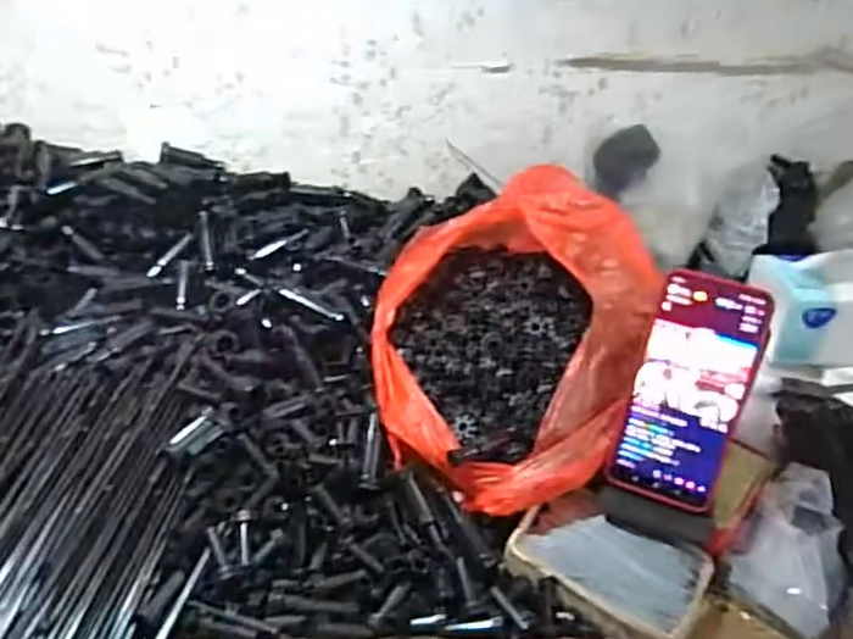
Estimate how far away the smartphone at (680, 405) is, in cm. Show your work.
Edge pixels: (726, 278), (658, 501)
True size across the view ≈ 16.7 cm
Size in pixels = √((726 − 658)² + (501 − 278)²) = 233 px
Focal length ≈ 750 px
Depth = focal length × true size ÷ size in pixels = 750 × 16.7 ÷ 233 = 53.8 cm
